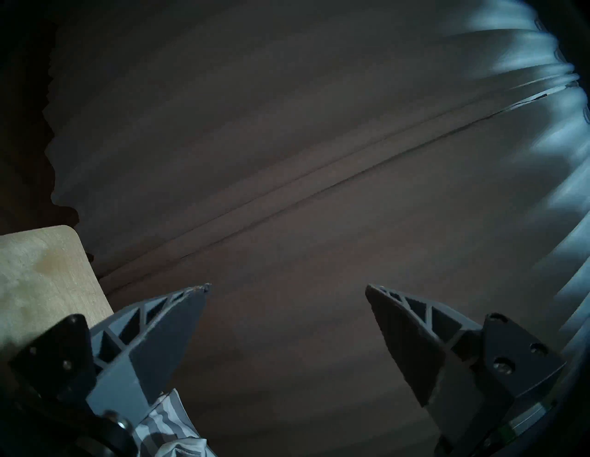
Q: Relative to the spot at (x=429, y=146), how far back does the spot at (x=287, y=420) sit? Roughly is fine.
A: 0.17m
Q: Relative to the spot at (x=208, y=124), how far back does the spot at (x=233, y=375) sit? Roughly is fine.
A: 0.12m
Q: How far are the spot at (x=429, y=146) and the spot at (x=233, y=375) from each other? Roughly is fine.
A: 1.14m
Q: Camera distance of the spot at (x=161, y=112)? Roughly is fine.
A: 0.76m
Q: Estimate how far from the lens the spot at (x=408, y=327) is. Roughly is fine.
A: 0.08m
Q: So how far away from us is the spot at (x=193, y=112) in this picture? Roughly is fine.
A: 0.75m
